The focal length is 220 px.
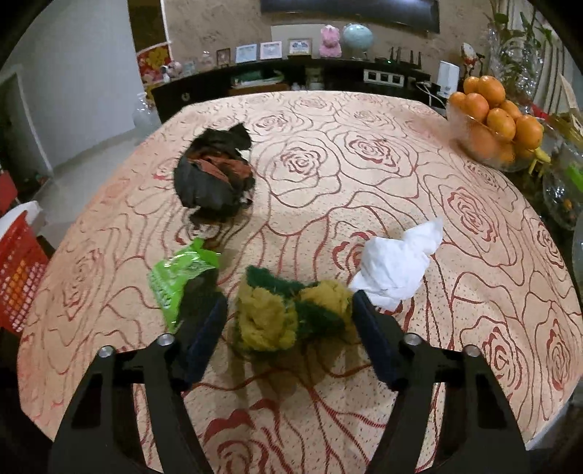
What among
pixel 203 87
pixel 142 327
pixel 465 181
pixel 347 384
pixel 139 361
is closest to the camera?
pixel 139 361

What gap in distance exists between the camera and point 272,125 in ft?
1.028

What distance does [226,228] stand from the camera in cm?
17.5

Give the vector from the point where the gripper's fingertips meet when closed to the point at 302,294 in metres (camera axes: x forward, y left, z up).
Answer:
(-0.020, -0.005, 0.010)

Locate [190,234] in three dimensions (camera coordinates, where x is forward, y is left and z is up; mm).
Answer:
(173, 81, 5)

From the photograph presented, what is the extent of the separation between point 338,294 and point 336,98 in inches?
18.36

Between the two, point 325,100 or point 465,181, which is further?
point 325,100

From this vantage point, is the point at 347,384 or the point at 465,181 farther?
the point at 465,181

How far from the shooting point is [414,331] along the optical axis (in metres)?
0.111

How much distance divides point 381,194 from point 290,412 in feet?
0.609

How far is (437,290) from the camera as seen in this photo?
12.7 centimetres

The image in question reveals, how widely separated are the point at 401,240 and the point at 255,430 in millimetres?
135

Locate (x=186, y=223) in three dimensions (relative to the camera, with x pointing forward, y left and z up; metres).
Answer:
(0.182, 0.091, 0.015)

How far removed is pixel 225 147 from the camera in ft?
0.555

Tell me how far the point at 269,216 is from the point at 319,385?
129 mm

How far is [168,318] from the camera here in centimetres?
10.3

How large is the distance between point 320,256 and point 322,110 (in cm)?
32.6

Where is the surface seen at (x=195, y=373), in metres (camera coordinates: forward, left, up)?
(0.066, 0.034, -0.048)

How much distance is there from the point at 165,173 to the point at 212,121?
0.183m

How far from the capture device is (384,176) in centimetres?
21.1

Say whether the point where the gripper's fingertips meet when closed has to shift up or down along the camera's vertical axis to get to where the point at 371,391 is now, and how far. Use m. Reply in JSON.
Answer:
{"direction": "down", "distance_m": 0.042}

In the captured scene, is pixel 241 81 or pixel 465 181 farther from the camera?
pixel 241 81

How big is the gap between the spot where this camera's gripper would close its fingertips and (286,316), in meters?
0.028

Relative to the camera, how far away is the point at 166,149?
300 millimetres

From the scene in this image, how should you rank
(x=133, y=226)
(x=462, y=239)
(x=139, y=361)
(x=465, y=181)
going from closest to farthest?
(x=139, y=361)
(x=462, y=239)
(x=133, y=226)
(x=465, y=181)

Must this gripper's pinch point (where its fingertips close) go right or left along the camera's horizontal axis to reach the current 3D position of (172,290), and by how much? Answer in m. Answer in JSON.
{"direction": "left", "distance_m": 0.064}

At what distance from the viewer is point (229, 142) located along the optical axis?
0.536 ft
